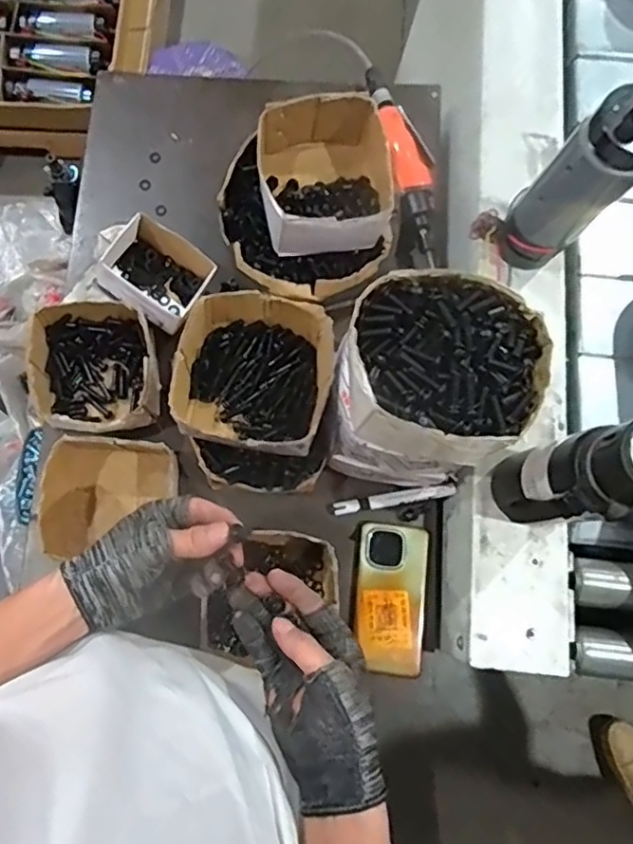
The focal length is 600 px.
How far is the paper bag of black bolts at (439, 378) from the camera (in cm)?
59.2
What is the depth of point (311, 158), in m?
0.651
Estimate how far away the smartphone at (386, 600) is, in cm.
68.2
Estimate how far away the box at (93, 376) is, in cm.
72.6
